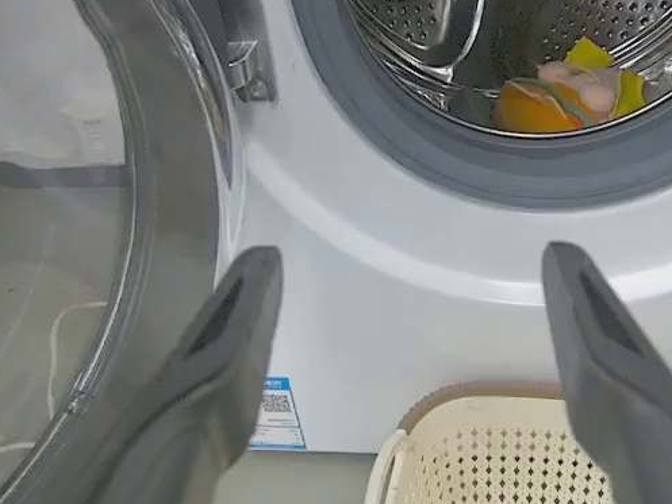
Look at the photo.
1. quick check: the spot at (523, 361) or the spot at (646, 172) closer to cam?
spot at (646, 172)
2. How much is the distance from the spot at (521, 262) to the spot at (319, 161)? Report lengths in centimetres. Leave out the unit.
17.5
3. Quick one: depth of the spot at (319, 161)? Report lengths in centimetres. Leave out the unit.
48.4
